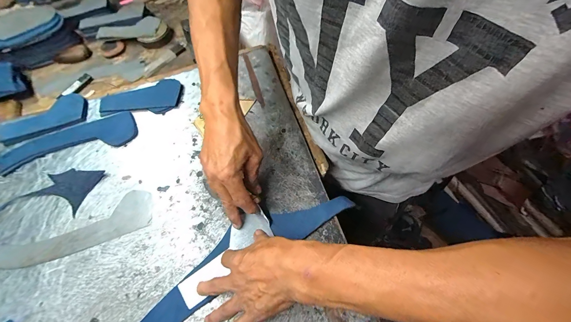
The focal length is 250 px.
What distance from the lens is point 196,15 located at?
33.3 cm

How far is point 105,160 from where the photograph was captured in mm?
434

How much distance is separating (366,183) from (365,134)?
0.603 feet

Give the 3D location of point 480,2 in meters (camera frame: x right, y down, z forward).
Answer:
(0.113, -0.092, 0.147)

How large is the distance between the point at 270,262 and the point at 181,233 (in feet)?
0.614

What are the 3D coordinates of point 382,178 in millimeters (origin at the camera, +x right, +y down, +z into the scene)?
(167, 31, 435)

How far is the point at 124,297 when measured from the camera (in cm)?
34.0

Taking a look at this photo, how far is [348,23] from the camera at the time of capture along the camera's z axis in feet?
0.708

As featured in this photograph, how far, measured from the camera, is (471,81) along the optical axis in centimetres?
17.7

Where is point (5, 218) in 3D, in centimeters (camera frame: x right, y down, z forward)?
(-44.0, 9.1, 39.8)

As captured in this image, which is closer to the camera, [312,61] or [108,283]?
[312,61]

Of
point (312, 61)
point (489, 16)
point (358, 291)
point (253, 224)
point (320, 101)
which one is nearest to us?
point (489, 16)

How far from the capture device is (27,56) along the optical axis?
0.543 metres

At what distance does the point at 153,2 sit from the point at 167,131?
0.490m

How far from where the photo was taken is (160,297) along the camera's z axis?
0.341m

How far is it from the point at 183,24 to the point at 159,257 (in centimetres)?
53.9

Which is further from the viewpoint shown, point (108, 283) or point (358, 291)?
point (108, 283)

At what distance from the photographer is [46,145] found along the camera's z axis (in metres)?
0.453

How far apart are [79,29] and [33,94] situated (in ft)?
0.610

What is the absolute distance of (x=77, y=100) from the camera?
0.497 metres

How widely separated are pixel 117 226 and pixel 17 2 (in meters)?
0.795

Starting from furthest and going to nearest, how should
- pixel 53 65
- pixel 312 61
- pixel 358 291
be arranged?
pixel 53 65
pixel 312 61
pixel 358 291

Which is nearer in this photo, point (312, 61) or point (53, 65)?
point (312, 61)
